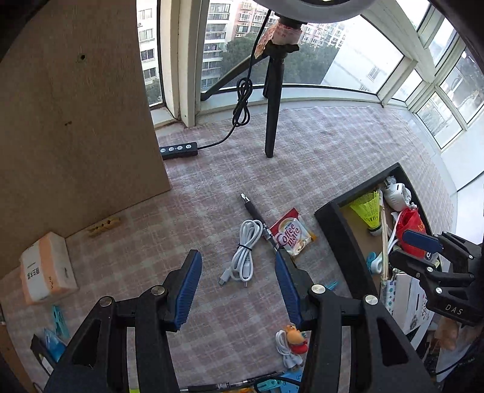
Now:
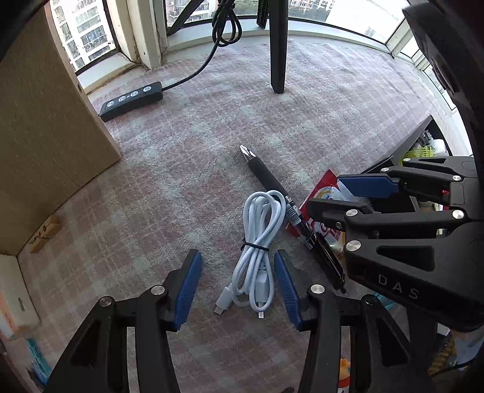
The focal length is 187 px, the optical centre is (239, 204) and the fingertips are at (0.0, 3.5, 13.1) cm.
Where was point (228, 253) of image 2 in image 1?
[230, 248]
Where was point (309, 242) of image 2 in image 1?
[275, 248]
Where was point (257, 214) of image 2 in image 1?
[247, 231]
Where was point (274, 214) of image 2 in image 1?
[256, 232]
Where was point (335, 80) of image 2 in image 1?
[313, 143]
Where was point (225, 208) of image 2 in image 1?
[230, 225]
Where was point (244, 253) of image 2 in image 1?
[238, 249]
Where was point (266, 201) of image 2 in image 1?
[252, 225]
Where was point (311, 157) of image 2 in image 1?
[282, 200]
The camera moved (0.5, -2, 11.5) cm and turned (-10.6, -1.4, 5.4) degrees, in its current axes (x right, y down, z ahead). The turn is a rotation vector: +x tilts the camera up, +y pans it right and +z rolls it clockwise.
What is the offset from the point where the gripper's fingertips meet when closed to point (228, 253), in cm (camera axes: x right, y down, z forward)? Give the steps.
Match in image 1: (230, 248)
Lens distortion: small
Without the rotation = (230, 248) rotated by (10.6, 1.4, -5.4) degrees = (237, 213)
Parallax in y = 213 - 253 = -40 px
Pixels from centre = 213 - 204 = 9 px
Depth = (focal length * move down - pixels from centre * move ahead) / parallax = (187 * (-2) - 9 * 11.5) / (-40) = (-374 - 103.5) / (-40) = -477.5 / (-40) = 11.9 cm
Right of the camera = (x - centre x) * depth / focal length = (228 - 239) * 11.9 / 187 = -0.7 cm
Down from the camera = (y - centre y) * depth / focal length = (253 - 204) * 11.9 / 187 = 3.1 cm
From the fingertips = (right, down, depth) - fingertips = (-0.7, 3.1, 11.9) - (0.0, 3.5, 13.1) = (-0.7, -0.4, -1.2) cm
If I closed now, would that point be between the fingertips? yes
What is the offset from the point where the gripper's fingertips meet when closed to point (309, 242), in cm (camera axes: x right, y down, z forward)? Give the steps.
Match in image 1: (275, 248)
Lens distortion: small
Without the rotation = (275, 248) rotated by (10.6, 1.4, -5.4) degrees = (281, 209)
Parallax in y = 209 - 242 = -33 px
Pixels from centre = 209 - 204 = 5 px
Depth = (focal length * move down - pixels from centre * move ahead) / parallax = (187 * (-2) - 5 * 11.5) / (-33) = (-374 - 57.5) / (-33) = -431.5 / (-33) = 13.1 cm
Right of the camera: about 5.2 cm
Down from the camera: about 2.8 cm
From the fingertips = (right, down, depth) - fingertips = (5.2, 2.8, 13.1) - (0.0, 3.5, 13.1) = (5.2, -0.7, 0.0) cm
If I closed now, would that point be between the fingertips? no
